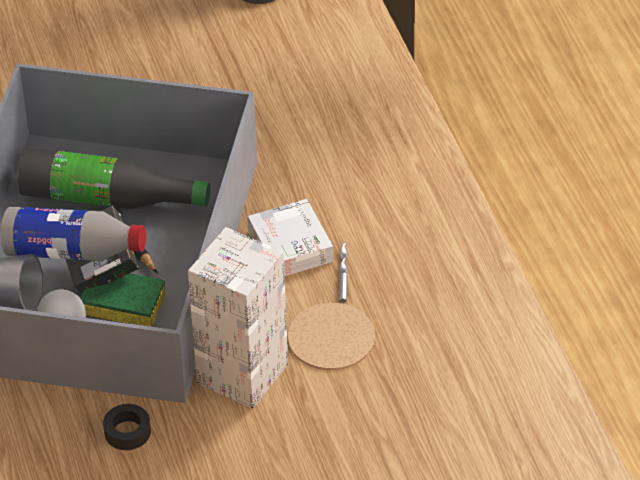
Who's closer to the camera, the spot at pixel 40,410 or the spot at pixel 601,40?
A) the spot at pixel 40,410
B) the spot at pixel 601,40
A
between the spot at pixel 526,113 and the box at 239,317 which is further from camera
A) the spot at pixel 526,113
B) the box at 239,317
A
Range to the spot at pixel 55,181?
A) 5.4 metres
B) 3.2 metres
B
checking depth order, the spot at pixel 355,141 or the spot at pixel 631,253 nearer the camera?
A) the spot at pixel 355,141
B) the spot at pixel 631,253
A
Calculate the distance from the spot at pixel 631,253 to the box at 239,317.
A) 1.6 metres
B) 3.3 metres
A
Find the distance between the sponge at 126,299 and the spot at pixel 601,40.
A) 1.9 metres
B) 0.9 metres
A
